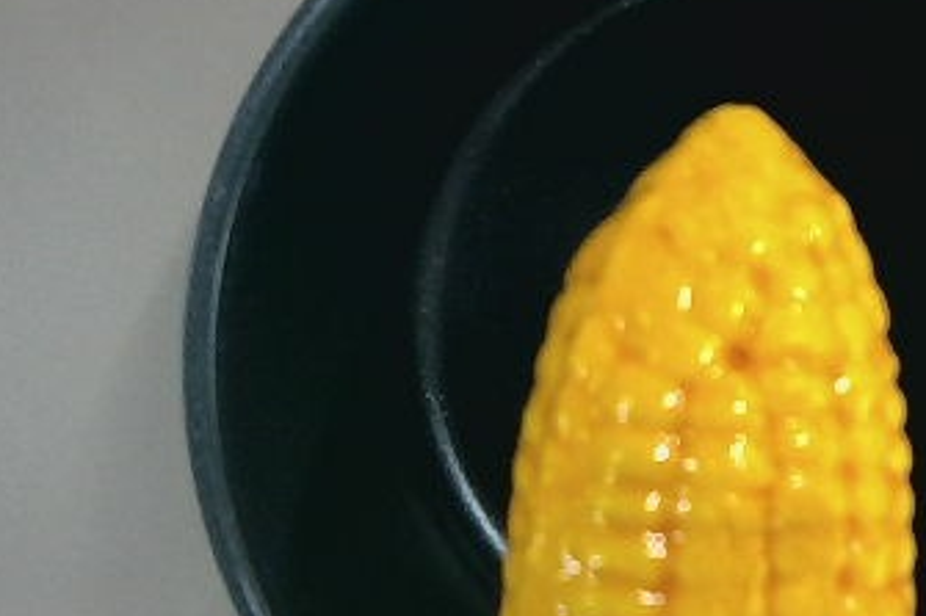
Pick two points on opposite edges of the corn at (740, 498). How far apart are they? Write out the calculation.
True span ~ 4.2 cm
Endpoints: (511, 492), (912, 504)
Span in pixels = sqrt((912 - 511)**2 + (504 - 492)**2) = 401 px
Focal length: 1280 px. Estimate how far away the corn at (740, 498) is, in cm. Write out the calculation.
Distance from the camera = focal length * true span / span in pixels = 1280 * 4.2 / 401 = 13.4 cm
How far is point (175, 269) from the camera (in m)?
0.302
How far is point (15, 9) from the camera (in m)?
0.310
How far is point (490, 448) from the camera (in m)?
0.280
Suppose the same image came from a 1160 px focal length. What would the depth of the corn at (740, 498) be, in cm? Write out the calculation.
Distance from the camera = focal length * true span / span in pixels = 1160 * 4.2 / 401 = 12.1 cm
